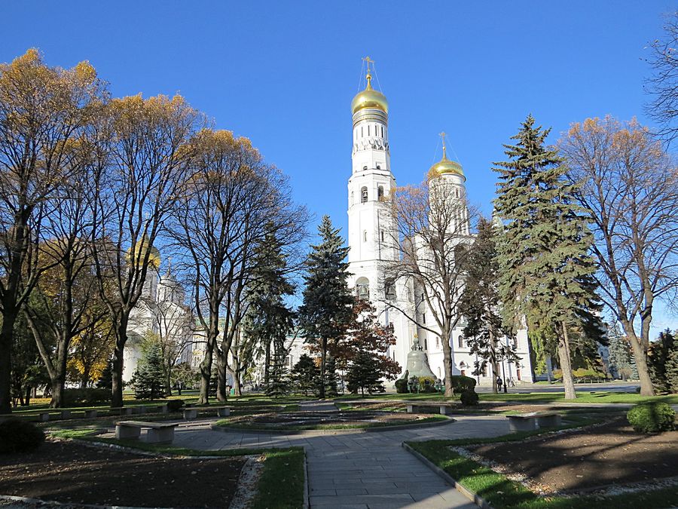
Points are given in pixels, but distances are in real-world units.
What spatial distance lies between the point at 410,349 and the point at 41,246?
3441 cm

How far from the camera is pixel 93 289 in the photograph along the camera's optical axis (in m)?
28.6

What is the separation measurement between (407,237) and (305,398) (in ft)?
46.1

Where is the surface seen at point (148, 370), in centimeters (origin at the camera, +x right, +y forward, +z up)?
(-1576, 3988, -957)

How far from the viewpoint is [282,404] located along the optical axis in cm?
2631

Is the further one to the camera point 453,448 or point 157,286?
point 157,286

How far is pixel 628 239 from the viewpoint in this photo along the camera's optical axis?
23516 millimetres

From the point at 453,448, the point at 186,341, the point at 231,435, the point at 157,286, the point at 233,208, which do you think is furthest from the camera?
the point at 157,286

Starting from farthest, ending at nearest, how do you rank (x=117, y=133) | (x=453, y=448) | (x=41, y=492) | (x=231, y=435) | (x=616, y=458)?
(x=117, y=133), (x=231, y=435), (x=453, y=448), (x=616, y=458), (x=41, y=492)

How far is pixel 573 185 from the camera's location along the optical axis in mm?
23297

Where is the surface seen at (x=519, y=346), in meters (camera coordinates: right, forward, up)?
(23.98, 64.25, -12.22)

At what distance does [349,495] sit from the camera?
22.3 feet

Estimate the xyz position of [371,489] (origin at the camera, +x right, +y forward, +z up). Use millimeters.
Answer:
(467, 7055, -3431)

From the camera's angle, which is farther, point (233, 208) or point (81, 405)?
point (81, 405)

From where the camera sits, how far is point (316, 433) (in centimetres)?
1317

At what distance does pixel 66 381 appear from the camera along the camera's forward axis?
46062 mm

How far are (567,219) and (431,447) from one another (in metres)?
18.4

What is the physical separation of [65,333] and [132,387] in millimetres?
26393

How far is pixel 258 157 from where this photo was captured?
27.1m

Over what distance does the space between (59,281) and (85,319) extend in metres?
7.13

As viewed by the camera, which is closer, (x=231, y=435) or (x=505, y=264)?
(x=231, y=435)

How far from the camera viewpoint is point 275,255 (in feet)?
95.9

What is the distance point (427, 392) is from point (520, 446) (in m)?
27.5
